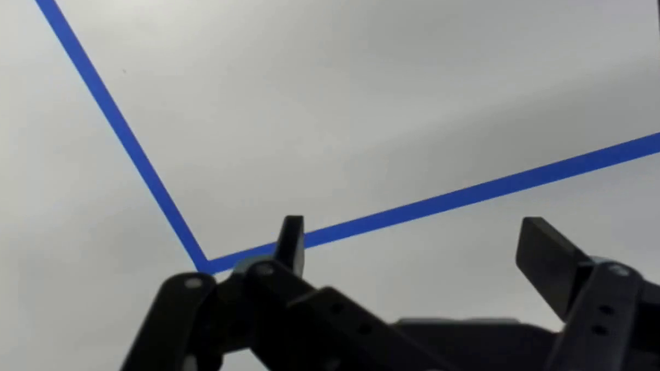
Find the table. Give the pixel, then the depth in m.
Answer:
(365, 97), 0.468 m

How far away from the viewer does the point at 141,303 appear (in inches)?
25.69

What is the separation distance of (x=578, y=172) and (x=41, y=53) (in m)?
0.667

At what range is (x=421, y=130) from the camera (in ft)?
1.557

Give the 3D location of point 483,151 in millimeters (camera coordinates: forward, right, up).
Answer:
(475, 183, 40)

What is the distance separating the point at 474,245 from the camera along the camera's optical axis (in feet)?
1.727

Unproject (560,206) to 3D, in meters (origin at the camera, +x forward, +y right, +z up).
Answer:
(0.490, 0.284, -0.026)

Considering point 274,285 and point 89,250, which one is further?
point 89,250

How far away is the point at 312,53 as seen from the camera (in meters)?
0.455

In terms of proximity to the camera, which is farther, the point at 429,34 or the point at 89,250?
the point at 89,250

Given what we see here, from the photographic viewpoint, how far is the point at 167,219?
57.9cm

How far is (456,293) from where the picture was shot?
0.558m

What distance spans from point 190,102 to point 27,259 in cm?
40.8

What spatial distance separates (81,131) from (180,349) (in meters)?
0.554

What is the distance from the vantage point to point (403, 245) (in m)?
0.541

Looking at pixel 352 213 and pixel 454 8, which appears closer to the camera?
pixel 454 8

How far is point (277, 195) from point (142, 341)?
0.451m

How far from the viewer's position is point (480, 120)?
1.511 ft
